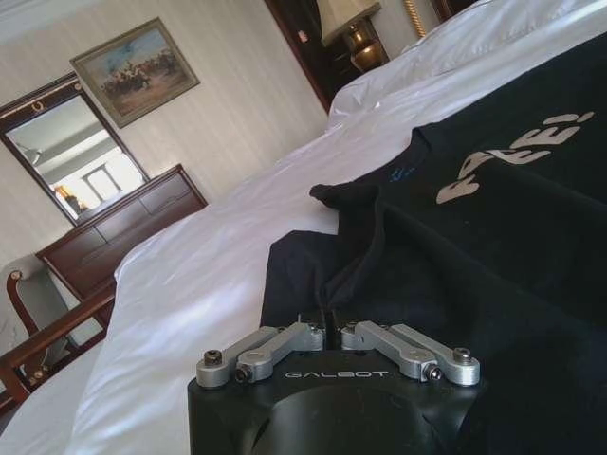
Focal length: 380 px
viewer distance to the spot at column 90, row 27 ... 293.6 cm
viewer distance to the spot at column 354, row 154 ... 72.0 cm
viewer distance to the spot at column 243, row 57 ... 342.7 cm
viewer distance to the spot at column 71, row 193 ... 291.9 cm
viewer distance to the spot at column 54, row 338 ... 129.2 cm
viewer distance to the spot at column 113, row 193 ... 304.3 cm
